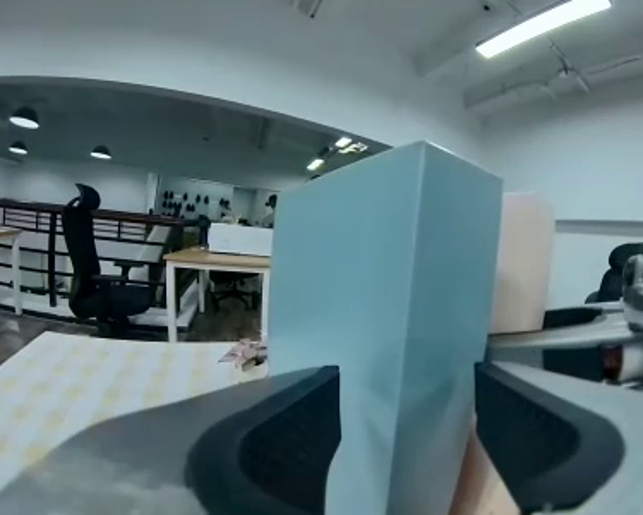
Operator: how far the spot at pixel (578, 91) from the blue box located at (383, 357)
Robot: 12 feet
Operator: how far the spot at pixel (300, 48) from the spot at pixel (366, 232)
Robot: 10 feet
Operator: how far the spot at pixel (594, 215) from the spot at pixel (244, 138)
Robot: 21 feet
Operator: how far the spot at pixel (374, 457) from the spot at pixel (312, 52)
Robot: 10 feet
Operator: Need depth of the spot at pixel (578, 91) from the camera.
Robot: 5 feet
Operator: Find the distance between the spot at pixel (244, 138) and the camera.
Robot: 19 feet
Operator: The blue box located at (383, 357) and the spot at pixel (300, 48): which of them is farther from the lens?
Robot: The spot at pixel (300, 48)
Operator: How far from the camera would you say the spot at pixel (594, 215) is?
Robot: 5 feet
